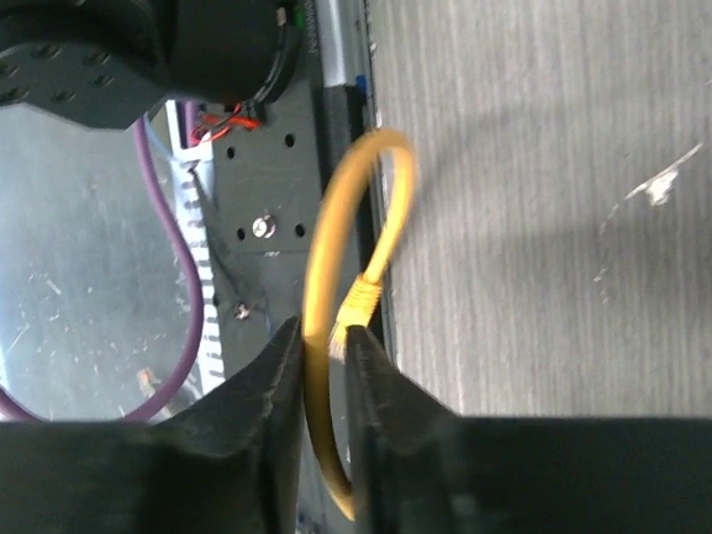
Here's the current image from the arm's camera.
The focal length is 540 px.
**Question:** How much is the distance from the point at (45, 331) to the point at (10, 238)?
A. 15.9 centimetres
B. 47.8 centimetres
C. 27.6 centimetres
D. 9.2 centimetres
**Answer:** D.

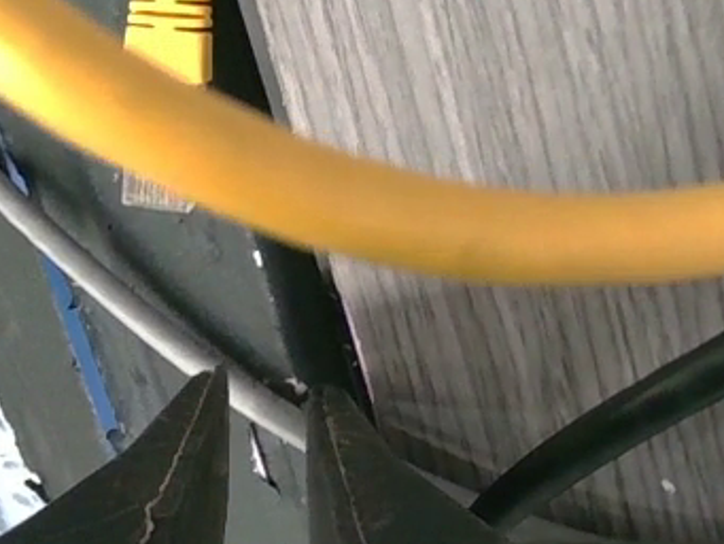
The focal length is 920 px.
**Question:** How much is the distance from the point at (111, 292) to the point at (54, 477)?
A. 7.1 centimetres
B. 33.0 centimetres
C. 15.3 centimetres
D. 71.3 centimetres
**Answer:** A.

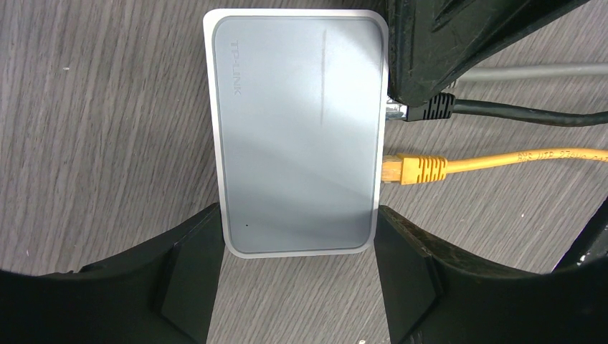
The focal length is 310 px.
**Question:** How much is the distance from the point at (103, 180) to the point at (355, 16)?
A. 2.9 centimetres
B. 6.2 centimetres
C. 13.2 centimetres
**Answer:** C.

